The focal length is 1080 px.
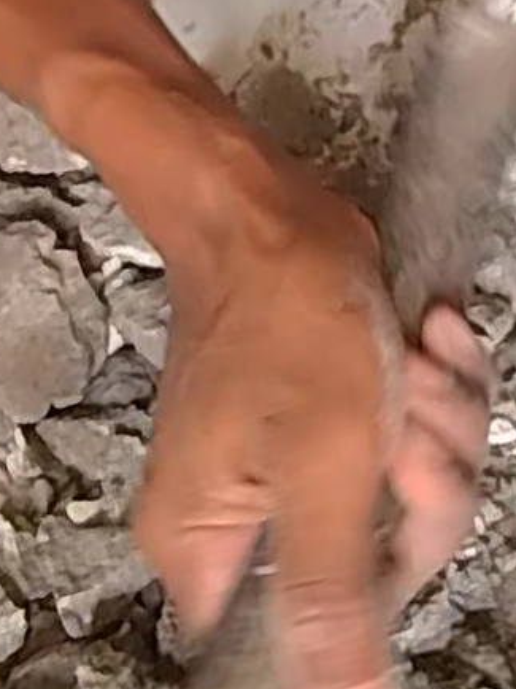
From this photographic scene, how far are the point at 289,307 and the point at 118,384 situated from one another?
0.453ft

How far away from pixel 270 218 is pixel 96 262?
0.503 ft

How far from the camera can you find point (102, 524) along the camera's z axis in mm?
340

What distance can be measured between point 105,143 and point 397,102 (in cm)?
20.1

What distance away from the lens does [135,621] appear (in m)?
0.33

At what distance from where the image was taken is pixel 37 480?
349 millimetres

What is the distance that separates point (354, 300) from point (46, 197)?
177mm

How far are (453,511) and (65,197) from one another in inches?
7.67

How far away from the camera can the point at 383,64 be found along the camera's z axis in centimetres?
44.8

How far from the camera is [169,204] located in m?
0.26

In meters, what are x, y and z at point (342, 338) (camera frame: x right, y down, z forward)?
(0.017, -0.001, 0.234)

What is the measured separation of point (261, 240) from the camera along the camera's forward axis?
248mm

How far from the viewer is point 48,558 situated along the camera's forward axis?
1.097ft

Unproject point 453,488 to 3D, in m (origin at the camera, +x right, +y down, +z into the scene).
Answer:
(0.046, 0.034, 0.261)

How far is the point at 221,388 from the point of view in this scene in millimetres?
238

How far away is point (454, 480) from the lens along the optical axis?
10.29 inches

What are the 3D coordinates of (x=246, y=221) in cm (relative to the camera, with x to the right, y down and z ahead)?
(-0.3, -2.7, 25.0)
